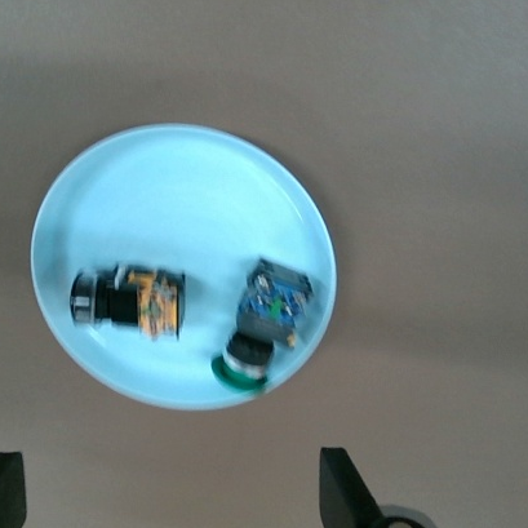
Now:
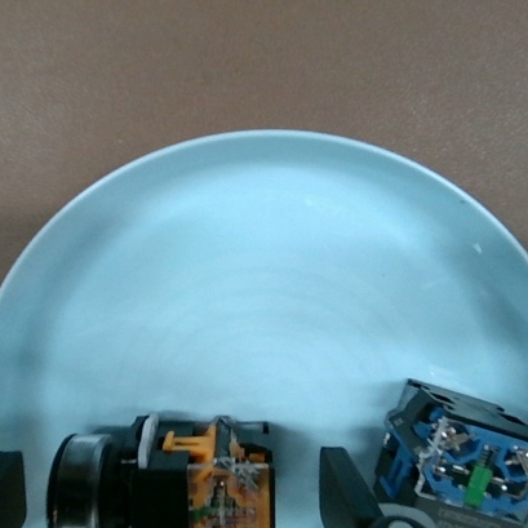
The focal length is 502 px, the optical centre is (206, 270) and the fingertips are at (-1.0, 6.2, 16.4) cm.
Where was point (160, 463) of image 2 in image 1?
[125, 289]
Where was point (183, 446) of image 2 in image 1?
[138, 279]
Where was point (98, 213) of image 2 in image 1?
[101, 156]
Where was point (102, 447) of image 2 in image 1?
[97, 279]
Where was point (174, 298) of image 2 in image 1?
[140, 202]
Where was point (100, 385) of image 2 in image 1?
[98, 244]
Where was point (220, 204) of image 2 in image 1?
[167, 157]
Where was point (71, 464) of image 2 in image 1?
[82, 285]
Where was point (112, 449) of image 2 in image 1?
[102, 280]
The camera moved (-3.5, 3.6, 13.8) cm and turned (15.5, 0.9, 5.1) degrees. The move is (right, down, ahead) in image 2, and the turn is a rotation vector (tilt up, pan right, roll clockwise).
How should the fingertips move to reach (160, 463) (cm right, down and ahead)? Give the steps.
In image 1: (125, 289)
Lens distortion: small
Without the rotation = (125, 289) rotated by (-15.5, -0.9, -5.1) degrees = (121, 438)
Parallax in x = 121 − 160 = -39 px
Pixels from centre = 121 − 206 = -85 px
Depth = (focal length × move right − pixels from centre × move ahead) ÷ parallax = (502 × (-3.5) − (-85) × 13.8) ÷ (-39) = (-1757 − (-1173)) ÷ (-39) = -584 ÷ (-39) = 15.0 cm
Right of the camera = (x − centre x) × depth ÷ focal length = (160 − 206) × 15.0 ÷ 502 = -1.4 cm
Down from the camera = (y − centre y) × depth ÷ focal length = (463 − 270) × 15.0 ÷ 502 = 5.8 cm
From the fingertips = (right, down, depth) − fingertips = (-1.4, 5.8, 15.0) − (-1.0, 6.2, 16.4) = (-0.4, -0.4, -1.4) cm
Between the fingers? yes
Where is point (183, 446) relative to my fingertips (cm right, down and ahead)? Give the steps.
In image 1: (138, 279)
Lens distortion: small
Without the rotation = (138, 279) rotated by (-15.5, -0.9, -5.1) degrees = (134, 426)
Parallax in x = 134 − 183 = -49 px
Pixels from centre = 134 − 206 = -72 px
Depth = (focal length × move right − pixels from centre × move ahead) ÷ parallax = (502 × (-3.5) − (-72) × 13.8) ÷ (-49) = (-1757 − (-993.6)) ÷ (-49) = -763.4 ÷ (-49) = 15.6 cm
Right of the camera = (x − centre x) × depth ÷ focal length = (183 − 206) × 15.6 ÷ 502 = -0.7 cm
Down from the camera = (y − centre y) × depth ÷ focal length = (446 − 270) × 15.6 ÷ 502 = 5.5 cm
From the fingertips = (right, down, depth) − fingertips = (-0.7, 5.5, 15.6) − (-1.0, 6.2, 16.4) = (0.3, -0.7, -0.8) cm
Between the fingers? yes
